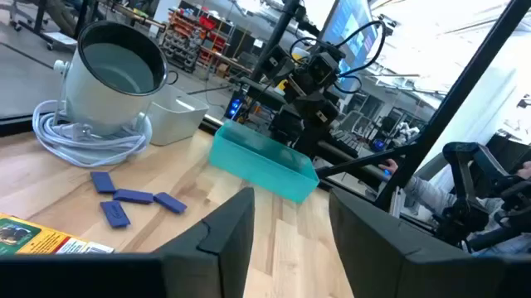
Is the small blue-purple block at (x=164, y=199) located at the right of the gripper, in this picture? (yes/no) No.
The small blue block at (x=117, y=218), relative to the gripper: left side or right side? Left, that's it.
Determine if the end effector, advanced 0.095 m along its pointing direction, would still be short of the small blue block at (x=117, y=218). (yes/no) Yes.
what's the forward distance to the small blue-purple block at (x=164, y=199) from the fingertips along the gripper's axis That'd be 8.5 in.
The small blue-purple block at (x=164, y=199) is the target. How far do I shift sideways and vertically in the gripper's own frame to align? Move the gripper 5.8 in to the left and 5.0 in down.
